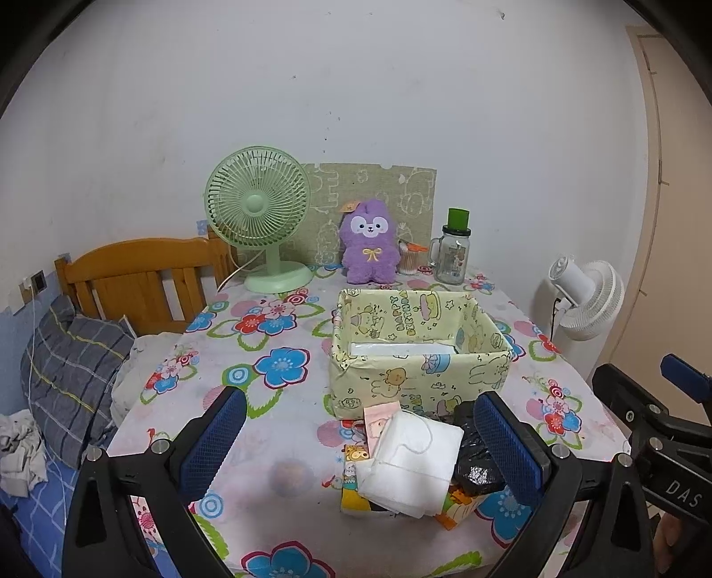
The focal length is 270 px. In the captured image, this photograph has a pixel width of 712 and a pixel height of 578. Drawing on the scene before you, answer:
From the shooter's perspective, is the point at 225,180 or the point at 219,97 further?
the point at 219,97

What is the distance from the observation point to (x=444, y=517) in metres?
0.178

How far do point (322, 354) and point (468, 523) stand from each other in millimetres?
306

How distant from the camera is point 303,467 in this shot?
244mm

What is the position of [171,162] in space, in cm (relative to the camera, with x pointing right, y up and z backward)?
(-54.3, 43.1, -56.9)

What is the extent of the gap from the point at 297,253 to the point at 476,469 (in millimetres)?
688

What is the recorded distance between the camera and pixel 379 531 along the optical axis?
0.603ft

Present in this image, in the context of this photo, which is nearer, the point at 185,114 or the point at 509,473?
the point at 509,473

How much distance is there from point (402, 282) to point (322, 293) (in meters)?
0.198

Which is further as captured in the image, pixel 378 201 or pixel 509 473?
pixel 378 201

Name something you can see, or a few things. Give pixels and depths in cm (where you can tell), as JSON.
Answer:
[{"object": "wooden bed headboard", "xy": [133, 279], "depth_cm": 69.5}, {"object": "crumpled black bag", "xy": [479, 449], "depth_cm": 20.3}, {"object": "green lid", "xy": [458, 218], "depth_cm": 58.9}, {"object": "purple plush toy", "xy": [369, 248], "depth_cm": 62.3}, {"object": "folded white cloth", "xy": [411, 466], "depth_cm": 19.1}, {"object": "yellow cartoon-print box", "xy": [418, 351]}]

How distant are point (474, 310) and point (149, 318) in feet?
3.278

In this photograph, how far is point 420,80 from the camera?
1.711ft

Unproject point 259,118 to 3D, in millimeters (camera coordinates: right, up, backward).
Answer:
(-259, 504, -552)

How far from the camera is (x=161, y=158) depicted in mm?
555

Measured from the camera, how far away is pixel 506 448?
0.075 metres

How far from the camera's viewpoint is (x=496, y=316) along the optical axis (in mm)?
520

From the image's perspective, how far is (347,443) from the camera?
0.272 m
